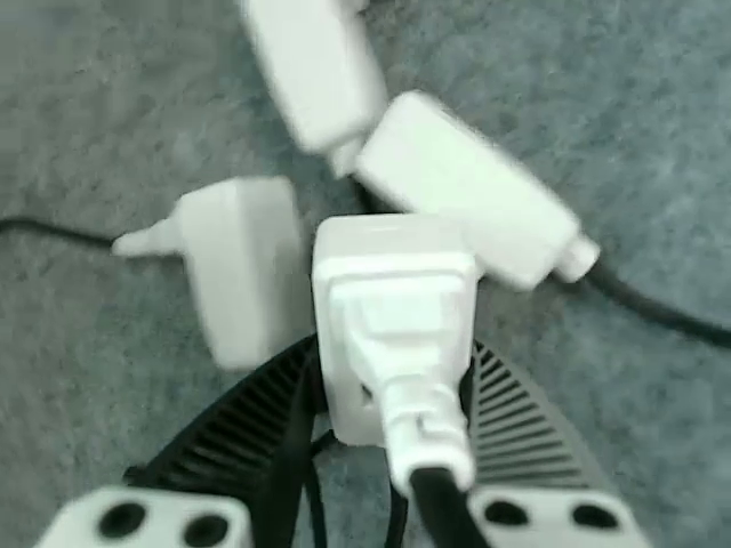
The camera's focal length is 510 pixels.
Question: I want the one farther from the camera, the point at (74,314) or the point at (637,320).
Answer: The point at (74,314)

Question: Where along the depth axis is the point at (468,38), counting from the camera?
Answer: Approximately 13.2 cm

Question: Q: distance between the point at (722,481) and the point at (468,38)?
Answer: Approximately 12.4 cm

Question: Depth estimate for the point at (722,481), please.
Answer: Approximately 12.1 cm

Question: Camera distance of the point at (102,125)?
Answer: Approximately 18.0 cm

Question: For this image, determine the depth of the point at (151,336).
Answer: Approximately 18.3 cm

